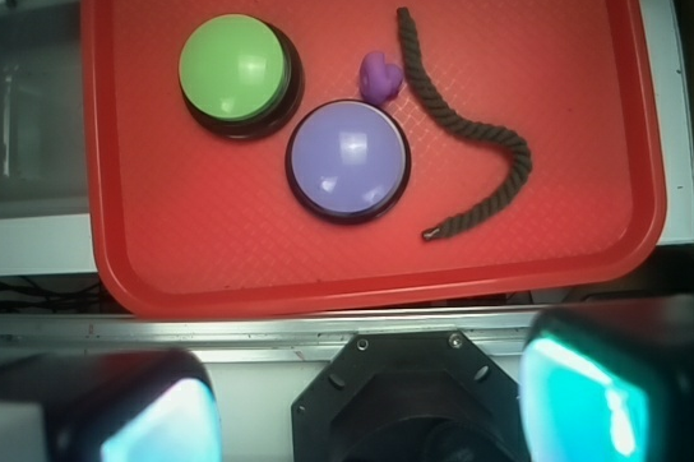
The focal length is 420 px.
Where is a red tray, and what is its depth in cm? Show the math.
Location: (243, 268)
Edge pixels: (84, 121), (651, 91)
Apparent size = √((651 - 84)² + (121 - 91)²) = 568 px
True size ≈ 41.0 cm
Depth = focal length · true size / apparent size = 420 · 41.0 / 568 = 30.3 cm
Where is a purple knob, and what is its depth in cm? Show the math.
Location: (379, 77)
Edge pixels: (381, 52), (381, 105)
Apparent size = 105 - 52 = 53 px
True size ≈ 3.4 cm
Depth = focal length · true size / apparent size = 420 · 3.4 / 53 = 26.9 cm
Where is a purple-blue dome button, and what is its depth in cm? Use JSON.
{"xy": [347, 155], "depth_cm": 26.8}
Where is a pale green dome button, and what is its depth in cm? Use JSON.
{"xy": [234, 67], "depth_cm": 26.9}
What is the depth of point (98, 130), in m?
0.291
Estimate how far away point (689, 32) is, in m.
0.307
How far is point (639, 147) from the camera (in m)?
0.298
